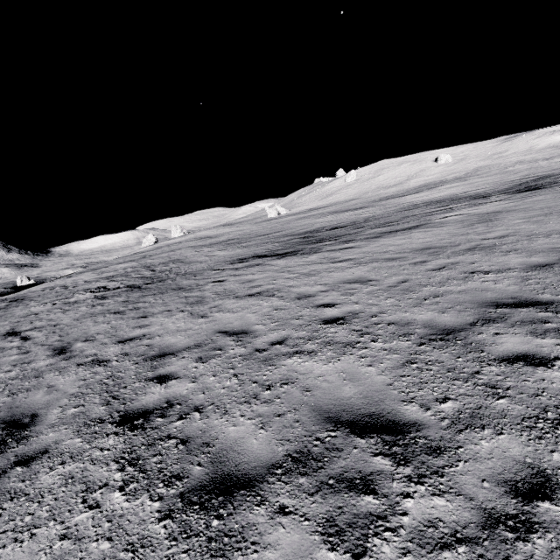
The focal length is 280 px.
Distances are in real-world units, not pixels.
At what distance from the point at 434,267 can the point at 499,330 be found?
4148mm

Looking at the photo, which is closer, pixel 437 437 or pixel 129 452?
pixel 437 437

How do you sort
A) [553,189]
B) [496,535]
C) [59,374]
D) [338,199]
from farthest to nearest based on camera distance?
[338,199]
[553,189]
[59,374]
[496,535]

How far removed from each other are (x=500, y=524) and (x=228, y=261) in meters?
18.2

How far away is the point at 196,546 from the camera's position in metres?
2.39

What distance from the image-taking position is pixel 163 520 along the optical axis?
8.75 ft

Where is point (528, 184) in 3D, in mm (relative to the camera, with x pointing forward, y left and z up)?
(25047, -22268, 8571)

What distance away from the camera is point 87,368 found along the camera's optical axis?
256 inches

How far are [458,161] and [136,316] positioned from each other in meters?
79.5

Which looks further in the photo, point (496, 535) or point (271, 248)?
point (271, 248)

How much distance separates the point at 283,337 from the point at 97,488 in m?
3.72

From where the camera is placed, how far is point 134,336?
8055mm

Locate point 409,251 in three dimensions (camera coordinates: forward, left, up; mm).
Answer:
(10883, -5016, 1105)

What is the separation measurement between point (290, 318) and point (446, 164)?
77226 mm

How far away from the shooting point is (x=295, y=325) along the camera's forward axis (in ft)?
21.2

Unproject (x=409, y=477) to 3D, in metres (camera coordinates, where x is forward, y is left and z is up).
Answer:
(2.59, -1.19, -1.82)

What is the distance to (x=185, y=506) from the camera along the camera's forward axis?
2.76 m

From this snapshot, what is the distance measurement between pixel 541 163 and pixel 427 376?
57.7 m

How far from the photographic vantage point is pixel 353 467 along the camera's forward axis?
279 cm

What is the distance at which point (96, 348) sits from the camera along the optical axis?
7.69 metres

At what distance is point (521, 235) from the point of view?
9.59m

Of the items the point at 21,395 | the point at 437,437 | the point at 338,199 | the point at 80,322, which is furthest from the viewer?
the point at 338,199

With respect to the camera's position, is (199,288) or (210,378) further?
(199,288)
